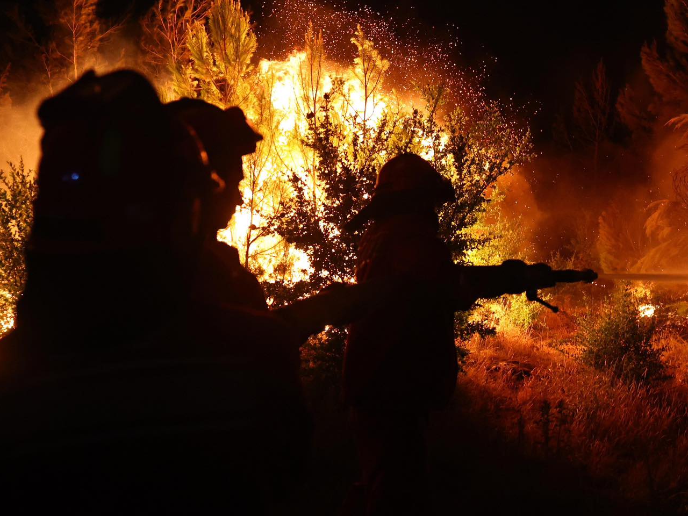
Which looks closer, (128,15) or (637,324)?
(637,324)

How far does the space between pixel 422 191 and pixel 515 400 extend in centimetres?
467

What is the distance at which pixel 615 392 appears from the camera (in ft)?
21.6

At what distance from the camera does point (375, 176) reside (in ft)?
17.7

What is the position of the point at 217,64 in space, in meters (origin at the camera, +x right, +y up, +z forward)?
(-1.53, 2.34, 6.51)

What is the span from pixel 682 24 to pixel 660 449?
14.2 meters

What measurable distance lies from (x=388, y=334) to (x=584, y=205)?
2317 centimetres

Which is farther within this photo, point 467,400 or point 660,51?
point 660,51

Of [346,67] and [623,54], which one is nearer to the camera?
[346,67]

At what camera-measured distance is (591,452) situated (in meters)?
4.99

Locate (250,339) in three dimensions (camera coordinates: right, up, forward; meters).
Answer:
(-0.18, -0.15, 1.02)

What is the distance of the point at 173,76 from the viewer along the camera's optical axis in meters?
7.25

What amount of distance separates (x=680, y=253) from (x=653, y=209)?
5502 mm

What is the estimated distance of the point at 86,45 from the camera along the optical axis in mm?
14284

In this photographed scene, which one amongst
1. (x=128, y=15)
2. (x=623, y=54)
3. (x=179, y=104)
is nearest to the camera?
(x=179, y=104)

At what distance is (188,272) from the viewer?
103cm

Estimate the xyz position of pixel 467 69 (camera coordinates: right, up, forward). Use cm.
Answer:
(657, 1005, 2825)

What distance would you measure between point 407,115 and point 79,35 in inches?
414

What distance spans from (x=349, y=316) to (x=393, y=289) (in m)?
0.24

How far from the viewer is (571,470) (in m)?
4.59

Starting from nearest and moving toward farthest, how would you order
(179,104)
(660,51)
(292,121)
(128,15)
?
(179,104) < (292,121) < (128,15) < (660,51)

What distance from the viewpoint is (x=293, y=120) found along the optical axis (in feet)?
24.7

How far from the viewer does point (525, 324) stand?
11.6 metres
